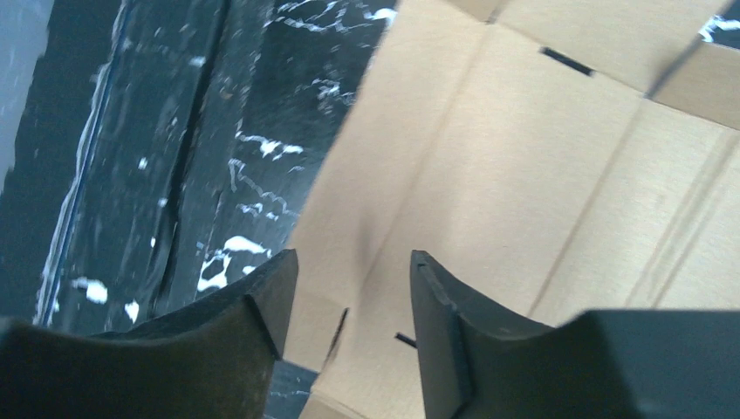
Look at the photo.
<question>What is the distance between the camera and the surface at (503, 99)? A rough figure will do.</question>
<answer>8 in.</answer>
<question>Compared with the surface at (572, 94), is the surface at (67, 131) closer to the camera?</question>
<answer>Nope.</answer>
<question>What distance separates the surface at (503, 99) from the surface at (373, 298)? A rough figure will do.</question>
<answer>5 in.</answer>
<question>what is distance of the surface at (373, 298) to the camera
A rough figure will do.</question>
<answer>9 in.</answer>
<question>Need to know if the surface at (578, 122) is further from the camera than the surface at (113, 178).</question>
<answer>Nope.</answer>
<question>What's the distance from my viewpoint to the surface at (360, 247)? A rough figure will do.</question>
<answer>9 in.</answer>
